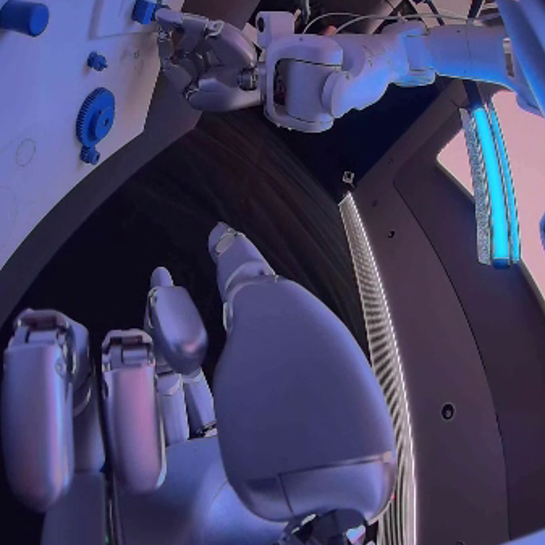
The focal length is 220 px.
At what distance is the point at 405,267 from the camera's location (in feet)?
5.88

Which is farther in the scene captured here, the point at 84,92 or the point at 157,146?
the point at 157,146

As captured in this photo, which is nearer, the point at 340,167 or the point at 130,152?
the point at 130,152

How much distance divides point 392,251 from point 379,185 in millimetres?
1030

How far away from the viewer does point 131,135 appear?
0.31m

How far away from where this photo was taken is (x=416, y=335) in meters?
1.41

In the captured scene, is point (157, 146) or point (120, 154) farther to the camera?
point (157, 146)

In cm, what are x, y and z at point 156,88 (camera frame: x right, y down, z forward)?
(-18.9, -27.5, 30.9)

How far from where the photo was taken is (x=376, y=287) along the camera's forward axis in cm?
197.2

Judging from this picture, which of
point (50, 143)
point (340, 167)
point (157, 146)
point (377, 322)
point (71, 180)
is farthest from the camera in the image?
point (340, 167)

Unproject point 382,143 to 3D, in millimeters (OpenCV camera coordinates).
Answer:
(1569, -1444, 2769)

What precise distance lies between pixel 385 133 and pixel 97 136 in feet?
11.00

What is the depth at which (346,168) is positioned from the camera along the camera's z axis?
10.267ft

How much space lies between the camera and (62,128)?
14.3cm

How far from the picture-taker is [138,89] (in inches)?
9.88

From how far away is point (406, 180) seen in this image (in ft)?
7.32

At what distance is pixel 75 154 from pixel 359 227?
2.82 metres

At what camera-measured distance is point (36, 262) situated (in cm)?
19.0

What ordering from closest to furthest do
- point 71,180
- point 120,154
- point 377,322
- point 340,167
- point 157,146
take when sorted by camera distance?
point 71,180, point 120,154, point 157,146, point 377,322, point 340,167

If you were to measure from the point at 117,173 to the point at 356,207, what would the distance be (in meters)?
3.04

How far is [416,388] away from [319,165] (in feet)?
8.73

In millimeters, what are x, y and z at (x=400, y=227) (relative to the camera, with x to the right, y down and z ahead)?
(1290, -384, 2053)

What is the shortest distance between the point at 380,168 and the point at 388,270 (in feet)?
4.80
